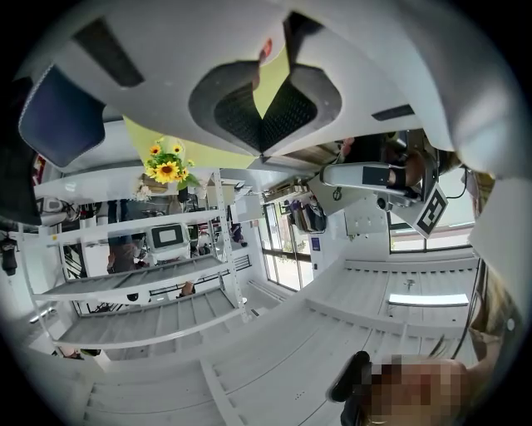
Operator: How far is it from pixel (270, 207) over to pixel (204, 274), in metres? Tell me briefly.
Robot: Roughly 5.45 m in a straight line.
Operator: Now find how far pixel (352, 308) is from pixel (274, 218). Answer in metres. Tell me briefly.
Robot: Estimated: 4.72 m.
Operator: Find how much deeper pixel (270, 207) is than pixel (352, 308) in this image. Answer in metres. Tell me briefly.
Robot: Estimated 4.49 m.
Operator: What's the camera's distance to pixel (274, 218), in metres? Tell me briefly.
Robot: 6.01 m from the camera.
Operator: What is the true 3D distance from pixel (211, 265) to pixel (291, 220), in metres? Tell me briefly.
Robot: roughly 3.81 m
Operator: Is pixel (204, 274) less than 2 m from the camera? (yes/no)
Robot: yes
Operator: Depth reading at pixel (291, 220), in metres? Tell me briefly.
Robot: Looks like 4.45 m.
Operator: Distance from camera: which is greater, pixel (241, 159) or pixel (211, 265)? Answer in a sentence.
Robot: Pixel (211, 265) is further away.
